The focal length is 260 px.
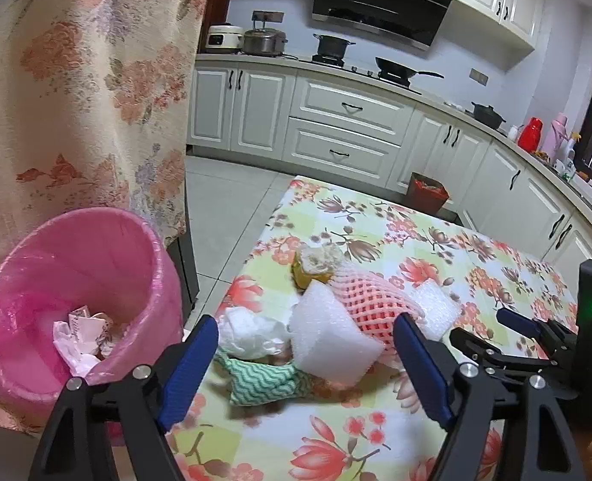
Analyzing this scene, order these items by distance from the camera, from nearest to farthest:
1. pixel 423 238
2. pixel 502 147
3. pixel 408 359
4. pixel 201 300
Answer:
pixel 408 359 < pixel 423 238 < pixel 201 300 < pixel 502 147

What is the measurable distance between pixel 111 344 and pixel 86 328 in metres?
0.048

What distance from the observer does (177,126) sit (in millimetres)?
488

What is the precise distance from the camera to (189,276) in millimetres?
820

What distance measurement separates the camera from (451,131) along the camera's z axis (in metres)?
1.370

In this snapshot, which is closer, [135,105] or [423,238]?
[135,105]

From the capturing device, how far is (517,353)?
270 mm

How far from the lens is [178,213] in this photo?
602 millimetres

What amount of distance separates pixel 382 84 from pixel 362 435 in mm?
1620

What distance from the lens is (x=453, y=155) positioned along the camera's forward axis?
1.456 m

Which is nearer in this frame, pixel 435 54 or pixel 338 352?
pixel 338 352

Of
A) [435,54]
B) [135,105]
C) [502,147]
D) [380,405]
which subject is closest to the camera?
[380,405]

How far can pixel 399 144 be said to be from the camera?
4.977ft

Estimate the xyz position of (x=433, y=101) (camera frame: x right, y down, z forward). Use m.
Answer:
(0.813, -0.844, 1.272)

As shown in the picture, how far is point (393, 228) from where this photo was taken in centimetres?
45.6

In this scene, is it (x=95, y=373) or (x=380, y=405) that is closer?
(x=95, y=373)

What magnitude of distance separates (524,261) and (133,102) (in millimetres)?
891

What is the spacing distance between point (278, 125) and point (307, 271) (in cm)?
152.4

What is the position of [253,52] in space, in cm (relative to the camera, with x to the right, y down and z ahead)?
(-29.6, -124.6, 142.2)

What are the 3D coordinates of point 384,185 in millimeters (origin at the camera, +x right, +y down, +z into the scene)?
(598, -380, 1705)

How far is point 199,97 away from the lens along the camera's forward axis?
61.10 inches

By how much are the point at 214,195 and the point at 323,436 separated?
148.7cm

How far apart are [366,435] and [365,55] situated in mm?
2189
